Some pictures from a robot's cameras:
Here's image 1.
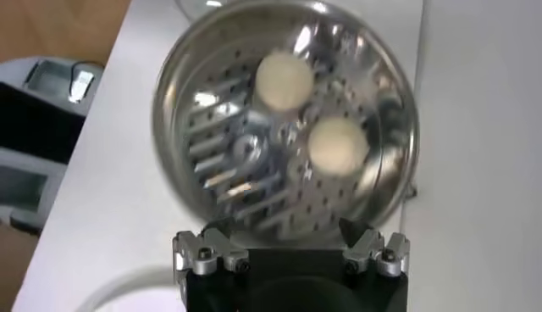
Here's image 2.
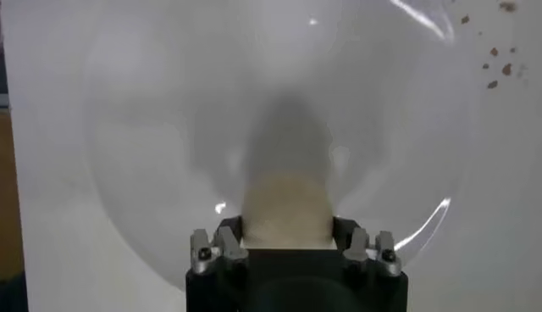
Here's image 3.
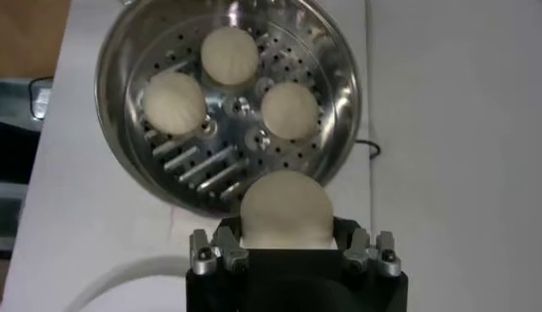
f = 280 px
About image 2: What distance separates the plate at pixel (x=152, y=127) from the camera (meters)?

about 0.243 m

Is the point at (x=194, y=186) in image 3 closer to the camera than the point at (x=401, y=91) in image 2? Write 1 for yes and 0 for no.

0

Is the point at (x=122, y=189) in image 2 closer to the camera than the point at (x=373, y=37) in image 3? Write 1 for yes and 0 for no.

1

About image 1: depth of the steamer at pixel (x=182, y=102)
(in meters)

about 0.347 m

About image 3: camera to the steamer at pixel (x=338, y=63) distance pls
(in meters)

about 0.351 m

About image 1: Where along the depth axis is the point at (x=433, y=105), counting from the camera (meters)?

about 0.590 m

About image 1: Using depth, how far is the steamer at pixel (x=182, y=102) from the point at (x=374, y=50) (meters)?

about 0.246 m

